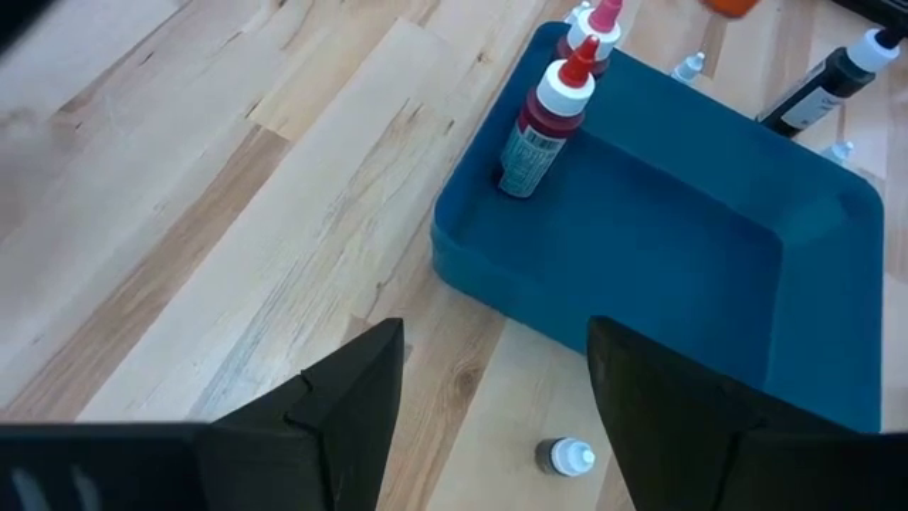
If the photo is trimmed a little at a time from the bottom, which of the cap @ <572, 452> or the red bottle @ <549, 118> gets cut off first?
the cap

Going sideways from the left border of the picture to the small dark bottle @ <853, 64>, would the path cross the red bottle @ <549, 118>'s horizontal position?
yes

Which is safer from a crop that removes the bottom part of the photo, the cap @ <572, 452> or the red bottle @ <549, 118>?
the red bottle

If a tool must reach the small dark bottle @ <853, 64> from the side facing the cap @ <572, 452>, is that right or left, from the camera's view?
left

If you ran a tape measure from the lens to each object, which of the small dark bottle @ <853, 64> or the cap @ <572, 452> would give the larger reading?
the small dark bottle

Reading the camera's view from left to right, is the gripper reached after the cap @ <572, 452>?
no

